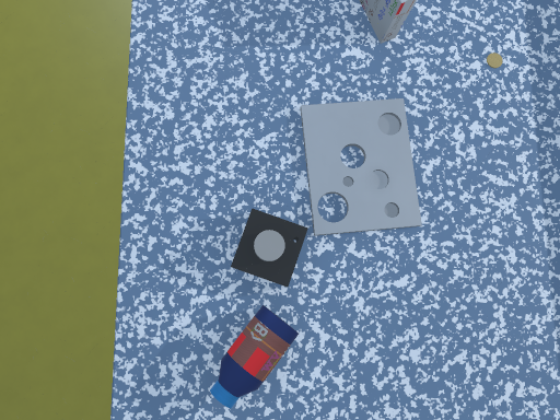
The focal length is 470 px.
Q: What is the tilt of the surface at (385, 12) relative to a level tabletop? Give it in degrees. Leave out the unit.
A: 90
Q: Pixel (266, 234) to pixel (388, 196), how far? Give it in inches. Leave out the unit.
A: 6
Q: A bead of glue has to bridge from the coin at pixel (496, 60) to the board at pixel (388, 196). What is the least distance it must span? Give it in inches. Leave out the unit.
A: 5
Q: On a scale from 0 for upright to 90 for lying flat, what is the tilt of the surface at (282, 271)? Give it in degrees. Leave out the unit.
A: 90
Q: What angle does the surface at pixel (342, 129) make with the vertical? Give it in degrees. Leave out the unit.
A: 90
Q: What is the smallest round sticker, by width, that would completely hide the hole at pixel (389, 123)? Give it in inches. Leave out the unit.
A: 1
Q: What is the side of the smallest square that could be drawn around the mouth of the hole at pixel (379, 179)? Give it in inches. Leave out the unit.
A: 1
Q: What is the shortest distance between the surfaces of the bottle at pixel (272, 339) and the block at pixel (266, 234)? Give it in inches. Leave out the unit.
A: 1
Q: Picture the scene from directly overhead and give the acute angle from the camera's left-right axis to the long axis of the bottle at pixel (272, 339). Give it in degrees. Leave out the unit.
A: 52
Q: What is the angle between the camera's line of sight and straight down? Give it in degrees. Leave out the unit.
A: 10
